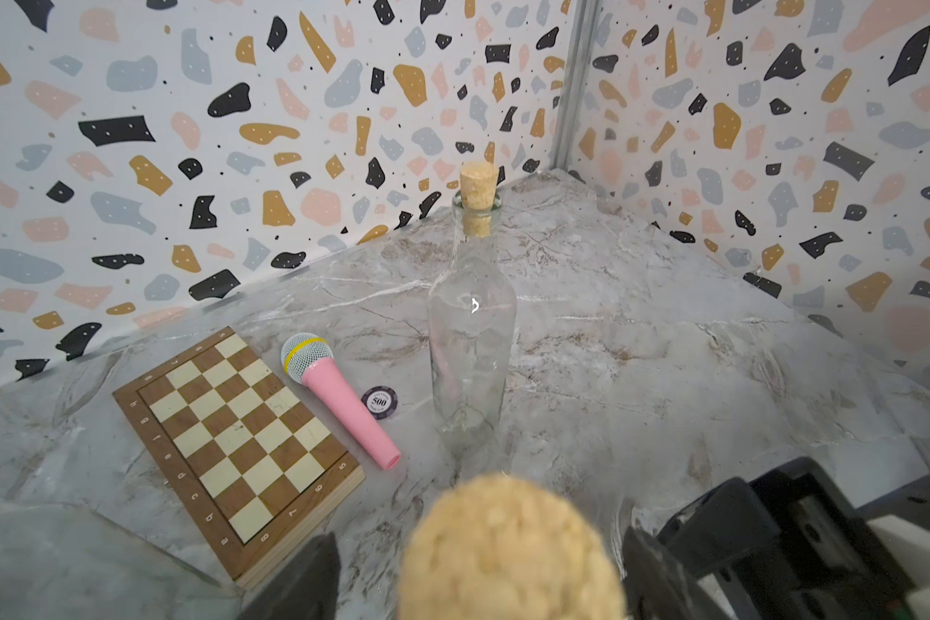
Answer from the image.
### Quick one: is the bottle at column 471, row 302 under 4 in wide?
yes

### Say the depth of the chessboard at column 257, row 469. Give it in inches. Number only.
14

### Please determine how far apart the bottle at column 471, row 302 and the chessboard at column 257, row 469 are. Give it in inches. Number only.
10

